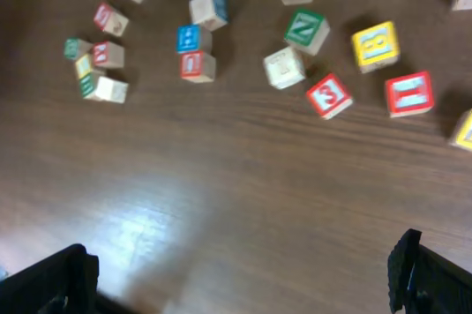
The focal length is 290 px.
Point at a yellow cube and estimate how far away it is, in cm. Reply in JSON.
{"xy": [375, 41], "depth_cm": 24.7}
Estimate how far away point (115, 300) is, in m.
0.462
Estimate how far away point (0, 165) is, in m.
0.630
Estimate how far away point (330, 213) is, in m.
0.299
